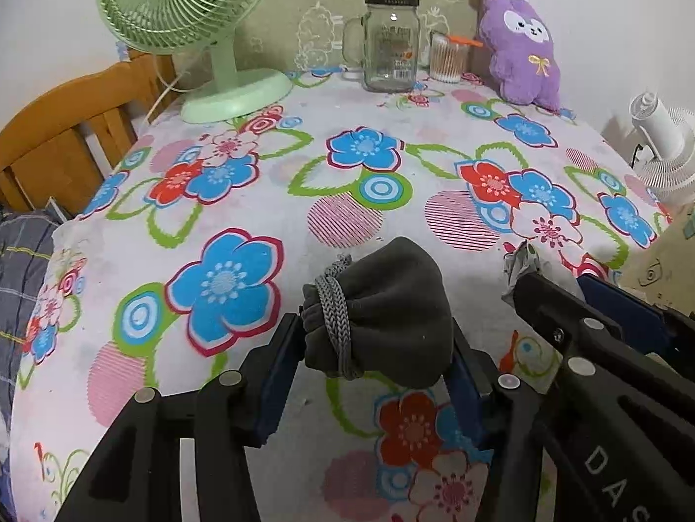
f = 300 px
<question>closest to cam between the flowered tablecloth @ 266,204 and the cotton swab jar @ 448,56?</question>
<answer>flowered tablecloth</answer>
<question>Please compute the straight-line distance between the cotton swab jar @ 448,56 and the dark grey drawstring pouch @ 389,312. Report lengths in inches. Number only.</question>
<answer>18.2</answer>
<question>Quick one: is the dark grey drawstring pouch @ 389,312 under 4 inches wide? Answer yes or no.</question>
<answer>yes</answer>
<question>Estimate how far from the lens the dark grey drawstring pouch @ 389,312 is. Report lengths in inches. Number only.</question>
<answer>3.9</answer>
